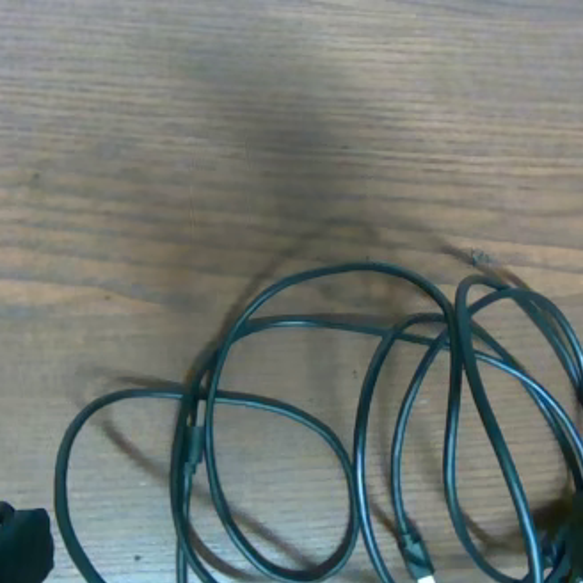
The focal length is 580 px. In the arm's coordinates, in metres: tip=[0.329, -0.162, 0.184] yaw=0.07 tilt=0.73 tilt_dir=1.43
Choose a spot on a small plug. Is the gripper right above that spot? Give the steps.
Small plug: at (415, 551)
Spot straight below the gripper: (231, 490)
Error right in the image ~ 0.089 m
Error up in the image ~ -0.029 m
Image right, in the arm's axes = (cos(yaw), sin(yaw)) = (cos(0.07), sin(0.07)) = (0.998, 0.070)
Image up, in the arm's axes = (-sin(yaw), cos(yaw)) = (-0.070, 0.998)
Move = error right * image right + error up * image up = 0.089 * (0.998, 0.070) + (-0.029) * (-0.070, 0.998) = (0.091, -0.023) m
Goal = tip + move = (0.329, -0.162) + (0.091, -0.023) = (0.420, -0.185) m
Distance to move = sqrt(0.091**2 + (-0.023)**2) = 0.094 m
Lined up (within 0.02 m)? 0.094 >= 0.02, so no
